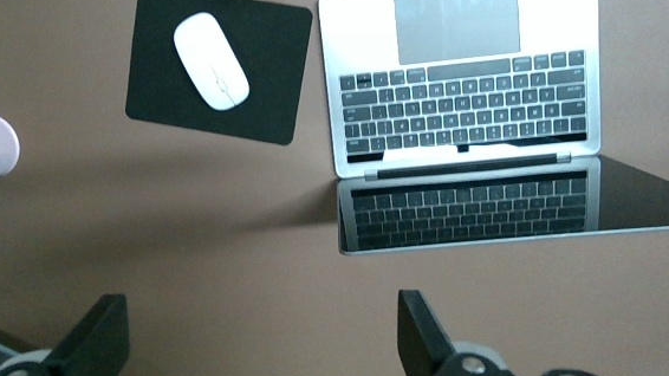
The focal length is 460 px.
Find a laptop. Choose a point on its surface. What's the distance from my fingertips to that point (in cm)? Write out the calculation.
Where the fingertips would meet: pixel (265, 302), depth ~ 16.4 cm
Laptop: pixel (468, 73), depth ~ 51.2 cm
Forward = object depth - fingertip depth = 51.2 - 16.4 = 34.8 cm
Right of the fingertips ~ 20.5 cm
Down from the fingertips ~ -12.4 cm
Straight-line distance = sqrt(forward**2 + right**2 + down**2) = sqrt(34.8**2 + 20.5**2 + (-12.4)**2) = 42.2 cm
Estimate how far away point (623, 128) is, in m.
0.514
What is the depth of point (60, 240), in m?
0.584
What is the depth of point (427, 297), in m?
0.558
